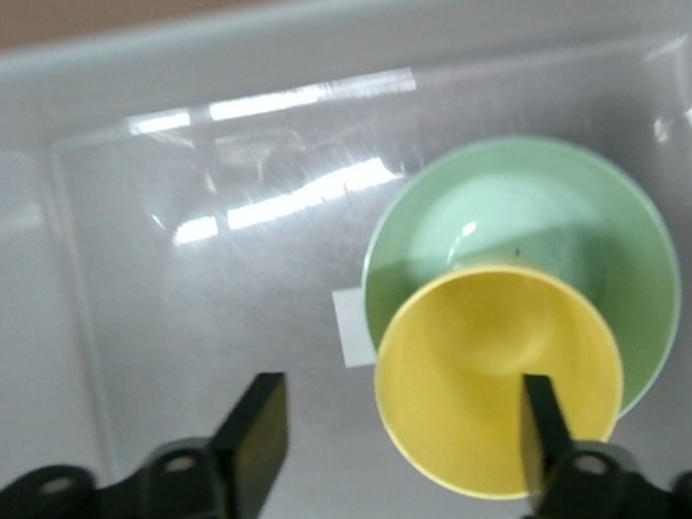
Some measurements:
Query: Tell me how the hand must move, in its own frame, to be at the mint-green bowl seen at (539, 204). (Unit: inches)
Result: The fingertips need to go 2in to the right, 2in up and 5in forward.
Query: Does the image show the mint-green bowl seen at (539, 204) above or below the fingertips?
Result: The mint-green bowl seen at (539, 204) appears above the fingertips in the image.
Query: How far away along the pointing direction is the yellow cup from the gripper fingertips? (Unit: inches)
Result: Still 5in.
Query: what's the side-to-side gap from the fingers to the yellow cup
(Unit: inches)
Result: From here, 1in to the right.
